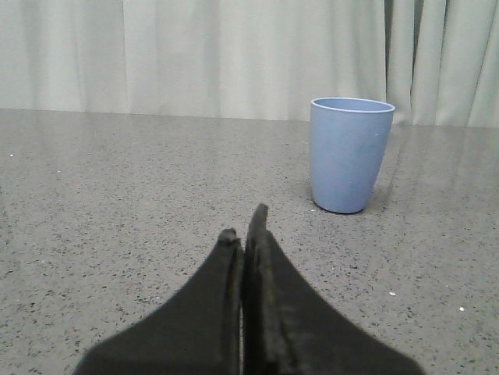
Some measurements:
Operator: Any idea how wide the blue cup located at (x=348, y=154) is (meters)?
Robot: 0.069 m
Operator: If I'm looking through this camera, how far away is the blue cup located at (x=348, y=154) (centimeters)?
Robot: 35.4 cm
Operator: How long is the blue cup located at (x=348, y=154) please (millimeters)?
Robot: 124 mm
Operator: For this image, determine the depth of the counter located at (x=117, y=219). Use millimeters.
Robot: 354 mm
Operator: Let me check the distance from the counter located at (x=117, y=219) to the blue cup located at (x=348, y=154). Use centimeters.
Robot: 22.2 cm
